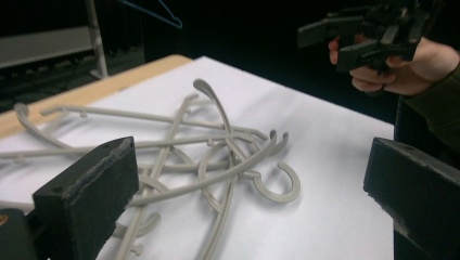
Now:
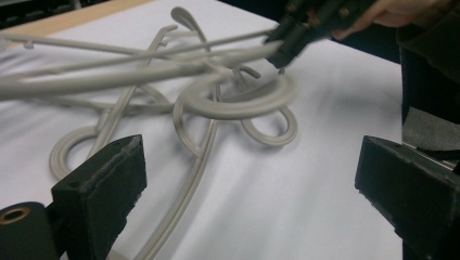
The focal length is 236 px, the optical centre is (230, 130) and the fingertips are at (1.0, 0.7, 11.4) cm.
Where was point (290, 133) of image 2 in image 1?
[294, 190]
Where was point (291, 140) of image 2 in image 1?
[296, 196]
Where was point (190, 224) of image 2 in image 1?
out of view
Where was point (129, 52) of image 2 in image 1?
[160, 119]
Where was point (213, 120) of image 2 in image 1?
[230, 179]
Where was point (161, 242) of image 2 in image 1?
out of view
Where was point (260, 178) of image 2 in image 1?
[271, 233]
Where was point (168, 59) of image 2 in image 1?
[192, 125]
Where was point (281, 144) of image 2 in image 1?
[288, 201]
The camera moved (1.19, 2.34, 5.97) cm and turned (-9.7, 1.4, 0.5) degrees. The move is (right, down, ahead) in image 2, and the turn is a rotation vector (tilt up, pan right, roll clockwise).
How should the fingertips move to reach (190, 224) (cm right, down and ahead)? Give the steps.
Match in image 1: out of view, so can't triangulate
Depth by eye ~ 19.3 cm
Right of the camera = (x - centre x) * depth / focal length = (190 - 230) * 19.3 / 236 = -3.3 cm
Down from the camera = (y - centre y) * depth / focal length = (224 - 130) * 19.3 / 236 = 7.7 cm
Offset = (right, down, depth) - fingertips = (-3.3, 7.7, 19.3) - (1.0, 0.7, 11.4) = (-4.3, 7.0, 7.9) cm
Between the fingers? no
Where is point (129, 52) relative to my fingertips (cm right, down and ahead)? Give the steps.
Match in image 1: (160, 119)
Lens distortion: small
With the camera's turn undone = (160, 119) rotated by (9.7, -1.4, -0.5) degrees = (152, 79)
Parallax in y = 79 - 52 = 27 px
Pixels from centre = 79 - 130 = -51 px
Depth = (focal length * move down - pixels from centre * move ahead) / parallax = (236 * 2.34 - (-51) * 5.97) / 27 = (552.24 - (-304.47)) / 27 = 856.71 / 27 = 31.7 cm
Right of the camera = (x - centre x) * depth / focal length = (129 - 230) * 31.7 / 236 = -13.6 cm
Down from the camera = (y - centre y) * depth / focal length = (52 - 130) * 31.7 / 236 = -10.5 cm
Offset = (right, down, depth) - fingertips = (-13.6, -10.5, 31.7) - (1.0, 0.7, 11.4) = (-14.6, -11.2, 20.3) cm
Between the fingers? no
